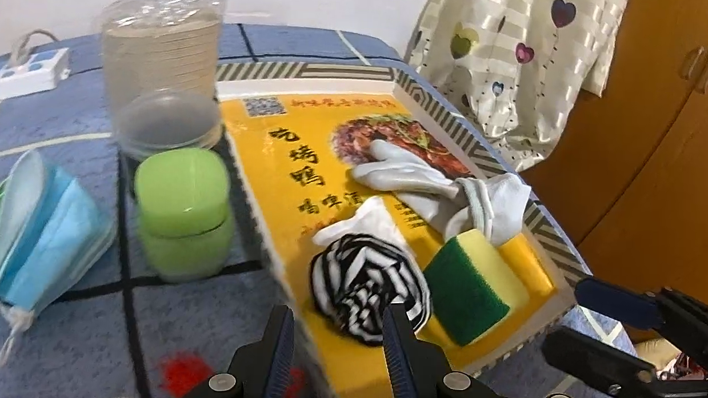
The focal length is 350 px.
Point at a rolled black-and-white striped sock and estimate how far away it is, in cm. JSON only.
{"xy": [365, 288], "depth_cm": 17.9}
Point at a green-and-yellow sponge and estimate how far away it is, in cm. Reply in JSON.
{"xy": [474, 288], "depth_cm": 18.1}
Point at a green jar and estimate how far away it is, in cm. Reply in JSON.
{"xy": [182, 213], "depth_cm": 15.4}
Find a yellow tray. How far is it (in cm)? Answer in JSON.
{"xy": [559, 293], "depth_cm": 24.9}
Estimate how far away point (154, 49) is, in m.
0.187
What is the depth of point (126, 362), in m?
0.146
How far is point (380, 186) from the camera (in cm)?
25.5
